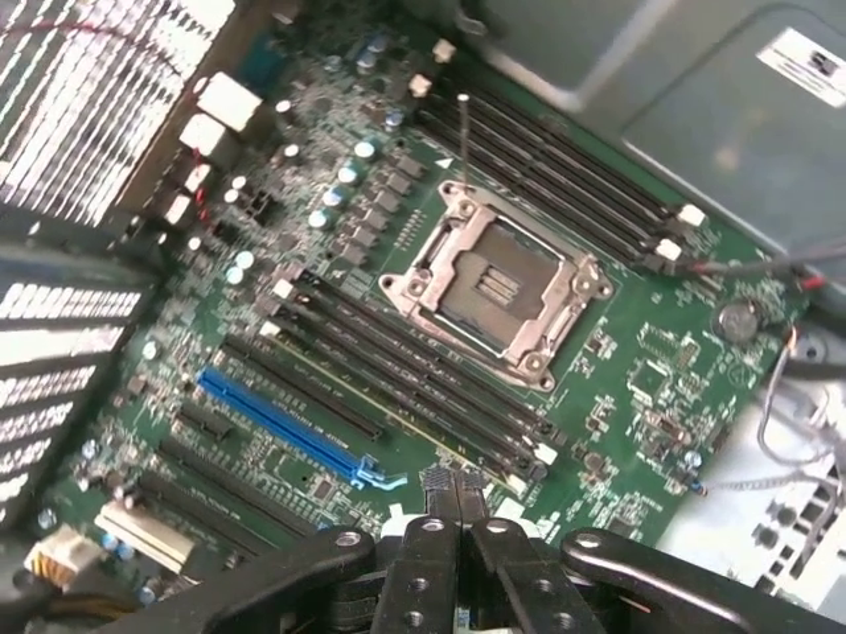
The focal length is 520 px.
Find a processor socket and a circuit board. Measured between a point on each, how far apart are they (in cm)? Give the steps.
Processor socket: at (495, 284), depth ≈ 26.7 cm
Circuit board: at (636, 396), depth ≈ 27.1 cm
Difference in the image plane ≈ 9.5 cm
Depth difference = 27.1 − 26.7 = 0.4 cm
Distance = √(difference in the image plane² + depth difference²) = √(9.5² + 0.4²) = 9.5 cm
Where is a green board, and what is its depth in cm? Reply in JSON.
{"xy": [641, 355], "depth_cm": 27.1}
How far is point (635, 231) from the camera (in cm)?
26.5
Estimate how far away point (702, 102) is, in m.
0.203
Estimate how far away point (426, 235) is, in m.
0.266
